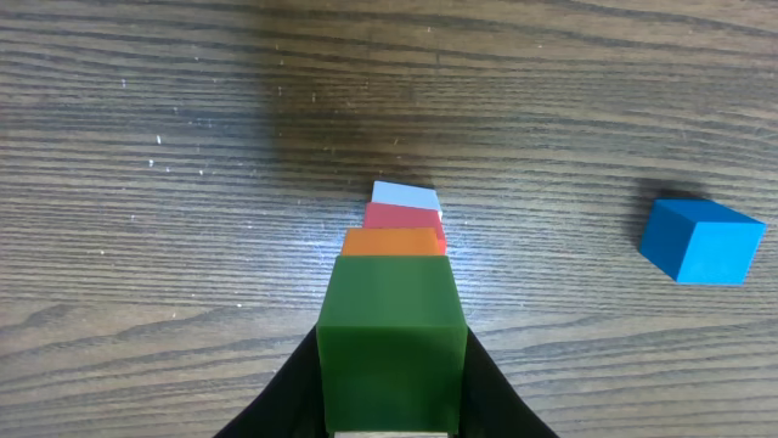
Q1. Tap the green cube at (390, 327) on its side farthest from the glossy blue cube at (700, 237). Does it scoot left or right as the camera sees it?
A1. right

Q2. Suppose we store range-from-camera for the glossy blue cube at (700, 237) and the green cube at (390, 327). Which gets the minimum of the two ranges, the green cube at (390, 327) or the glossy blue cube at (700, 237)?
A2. the green cube

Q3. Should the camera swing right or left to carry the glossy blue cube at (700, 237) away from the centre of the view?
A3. left

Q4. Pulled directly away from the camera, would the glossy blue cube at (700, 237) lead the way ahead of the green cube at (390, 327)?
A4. yes

